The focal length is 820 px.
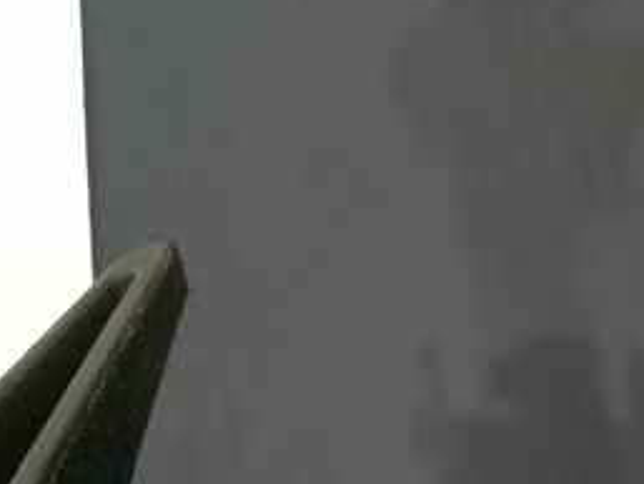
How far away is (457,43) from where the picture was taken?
1.404 feet

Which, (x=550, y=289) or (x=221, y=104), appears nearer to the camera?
(x=550, y=289)

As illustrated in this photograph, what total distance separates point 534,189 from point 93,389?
349mm

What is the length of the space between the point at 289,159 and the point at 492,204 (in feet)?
0.369

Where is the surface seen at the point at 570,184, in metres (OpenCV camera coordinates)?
(0.127, -0.030, 0.407)

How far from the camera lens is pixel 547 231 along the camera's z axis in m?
0.409

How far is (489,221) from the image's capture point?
0.418 m

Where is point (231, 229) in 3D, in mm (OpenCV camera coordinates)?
(-48, -6, 456)

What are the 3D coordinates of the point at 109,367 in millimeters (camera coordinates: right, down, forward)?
(-25, 15, 99)

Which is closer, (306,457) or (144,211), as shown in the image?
(306,457)

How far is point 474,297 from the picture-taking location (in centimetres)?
41.8

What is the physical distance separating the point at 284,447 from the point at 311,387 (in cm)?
3.6

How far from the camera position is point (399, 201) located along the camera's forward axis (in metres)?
0.431

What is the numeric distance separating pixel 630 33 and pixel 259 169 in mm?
207

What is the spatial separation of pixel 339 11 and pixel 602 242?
186 mm

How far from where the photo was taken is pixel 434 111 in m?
0.429

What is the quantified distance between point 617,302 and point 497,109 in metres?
0.117

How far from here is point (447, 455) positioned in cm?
41.7

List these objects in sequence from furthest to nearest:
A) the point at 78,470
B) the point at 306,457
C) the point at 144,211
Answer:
1. the point at 144,211
2. the point at 306,457
3. the point at 78,470

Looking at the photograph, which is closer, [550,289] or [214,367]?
[550,289]

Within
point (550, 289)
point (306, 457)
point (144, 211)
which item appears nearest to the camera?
point (550, 289)

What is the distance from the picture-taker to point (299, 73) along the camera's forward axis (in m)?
0.451

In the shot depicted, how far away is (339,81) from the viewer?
1.457ft
